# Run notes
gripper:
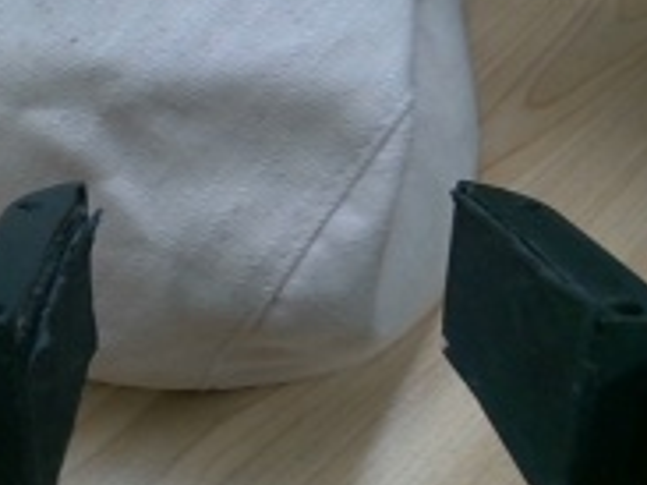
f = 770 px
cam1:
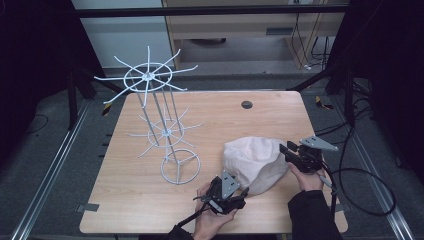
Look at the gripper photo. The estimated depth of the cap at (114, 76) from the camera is 13 centimetres.
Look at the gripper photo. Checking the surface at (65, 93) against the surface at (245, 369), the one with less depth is the surface at (65, 93).
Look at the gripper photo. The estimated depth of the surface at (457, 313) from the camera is 10 centimetres.
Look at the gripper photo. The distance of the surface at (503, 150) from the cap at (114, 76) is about 13 centimetres.
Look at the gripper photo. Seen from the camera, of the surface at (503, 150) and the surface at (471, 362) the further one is the surface at (503, 150).
